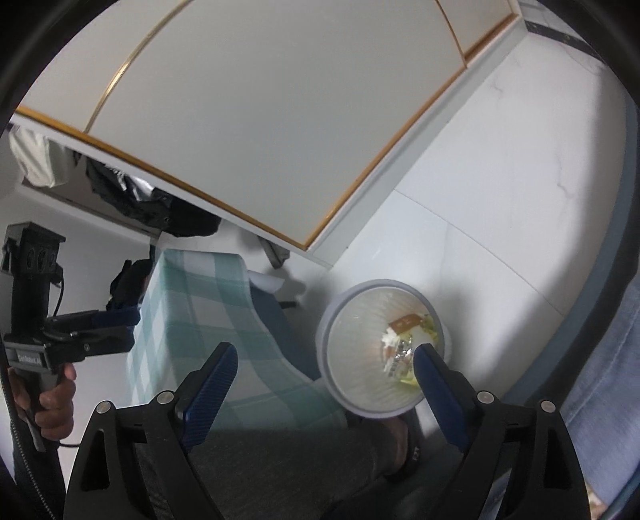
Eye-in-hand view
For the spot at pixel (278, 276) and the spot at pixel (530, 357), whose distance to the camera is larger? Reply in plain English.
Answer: It's the spot at pixel (278, 276).
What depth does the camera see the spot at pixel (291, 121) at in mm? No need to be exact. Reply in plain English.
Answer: Its depth is about 389 mm.
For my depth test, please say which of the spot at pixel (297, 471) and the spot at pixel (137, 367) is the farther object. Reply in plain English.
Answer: Probably the spot at pixel (137, 367).
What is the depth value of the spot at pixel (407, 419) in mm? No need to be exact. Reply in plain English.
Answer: The camera is 442 mm from the spot at pixel (407, 419).
